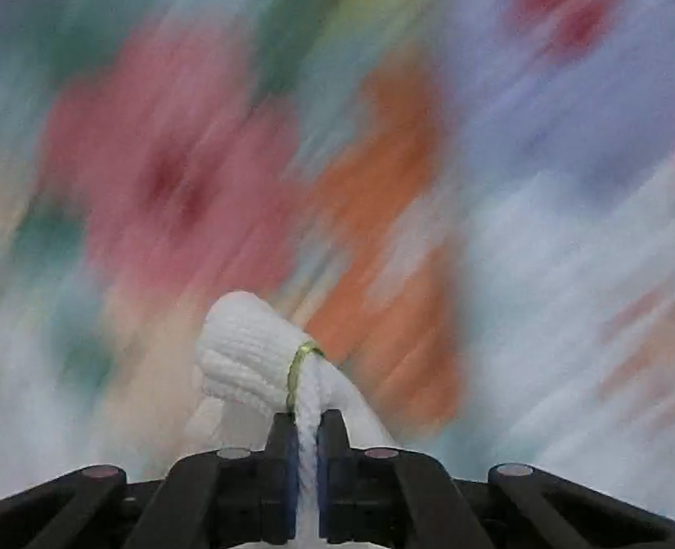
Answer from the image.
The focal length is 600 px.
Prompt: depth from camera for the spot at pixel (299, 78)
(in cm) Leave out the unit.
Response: 28.6

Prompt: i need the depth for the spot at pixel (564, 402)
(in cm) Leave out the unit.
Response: 21.8

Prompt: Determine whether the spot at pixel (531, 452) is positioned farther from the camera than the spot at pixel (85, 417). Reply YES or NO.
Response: NO

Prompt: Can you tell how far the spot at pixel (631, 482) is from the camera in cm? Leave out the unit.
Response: 19.7

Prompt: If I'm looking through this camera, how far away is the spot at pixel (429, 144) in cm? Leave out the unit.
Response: 26.1

